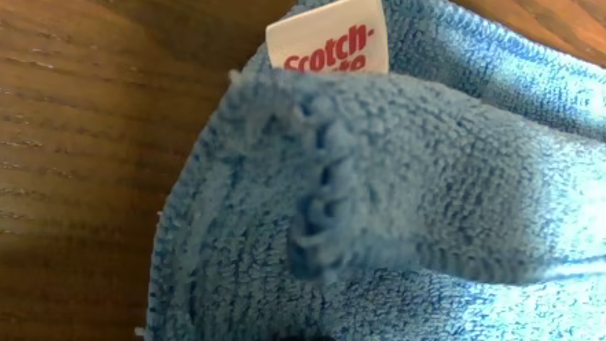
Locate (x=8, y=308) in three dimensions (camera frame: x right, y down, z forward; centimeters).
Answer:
(-5.0, 2.3, 7.4)

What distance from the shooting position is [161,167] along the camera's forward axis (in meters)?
0.084

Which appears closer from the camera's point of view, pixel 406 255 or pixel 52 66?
pixel 52 66

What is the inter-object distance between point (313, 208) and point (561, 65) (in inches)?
3.39

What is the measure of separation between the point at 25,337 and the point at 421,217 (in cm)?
8.0

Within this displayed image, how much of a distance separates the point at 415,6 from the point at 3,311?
10.2 cm

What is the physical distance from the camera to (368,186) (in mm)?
91

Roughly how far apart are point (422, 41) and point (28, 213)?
3.50 inches

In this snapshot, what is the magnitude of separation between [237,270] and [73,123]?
0.039m

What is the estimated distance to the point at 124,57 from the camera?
3.19 inches

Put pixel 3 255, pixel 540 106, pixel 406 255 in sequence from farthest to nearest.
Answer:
pixel 540 106, pixel 406 255, pixel 3 255

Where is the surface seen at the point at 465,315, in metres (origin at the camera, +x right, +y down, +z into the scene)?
(0.040, 0.036, 0.107)

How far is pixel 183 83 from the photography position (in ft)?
0.281

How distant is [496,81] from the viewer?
117 millimetres

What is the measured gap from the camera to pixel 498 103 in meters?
0.119

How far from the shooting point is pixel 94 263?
0.080m

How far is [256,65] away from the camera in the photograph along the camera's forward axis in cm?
9.0

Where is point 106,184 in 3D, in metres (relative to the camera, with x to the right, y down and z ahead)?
(-0.035, 0.003, 0.080)

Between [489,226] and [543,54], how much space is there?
5.0 centimetres

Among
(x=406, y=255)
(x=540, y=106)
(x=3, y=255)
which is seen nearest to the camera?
(x=3, y=255)

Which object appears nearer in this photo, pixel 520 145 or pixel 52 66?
pixel 52 66

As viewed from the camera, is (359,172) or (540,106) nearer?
(359,172)

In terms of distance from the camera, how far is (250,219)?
0.283 ft
